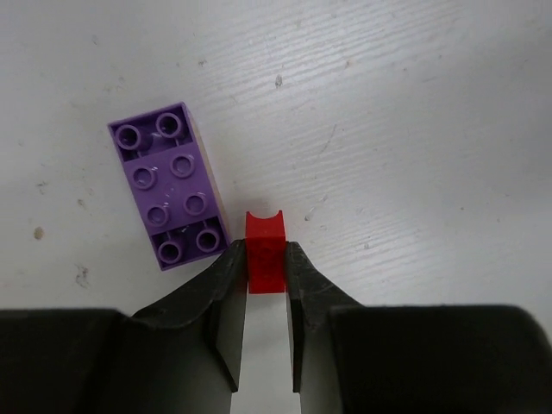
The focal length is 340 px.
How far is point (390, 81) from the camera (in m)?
0.155
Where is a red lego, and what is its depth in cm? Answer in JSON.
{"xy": [265, 233], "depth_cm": 13.9}
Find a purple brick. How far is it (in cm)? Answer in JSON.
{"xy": [158, 142], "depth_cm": 13.4}
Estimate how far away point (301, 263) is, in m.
0.113
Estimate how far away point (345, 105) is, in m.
0.155
